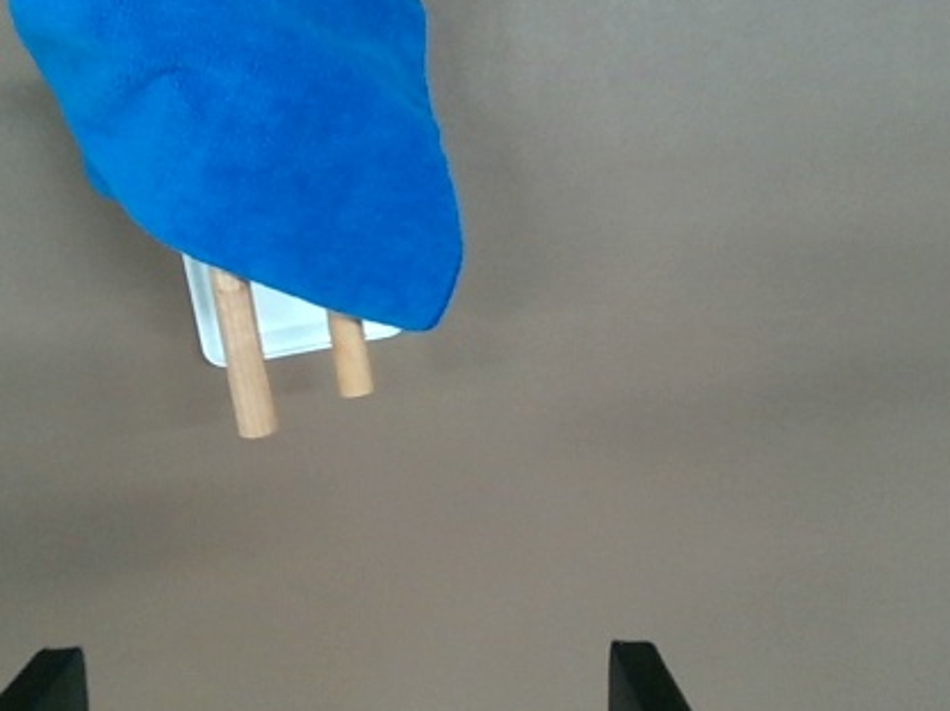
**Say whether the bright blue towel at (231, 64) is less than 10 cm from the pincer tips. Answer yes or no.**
no

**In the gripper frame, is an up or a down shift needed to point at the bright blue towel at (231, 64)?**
up

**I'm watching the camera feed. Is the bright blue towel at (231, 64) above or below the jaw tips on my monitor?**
above

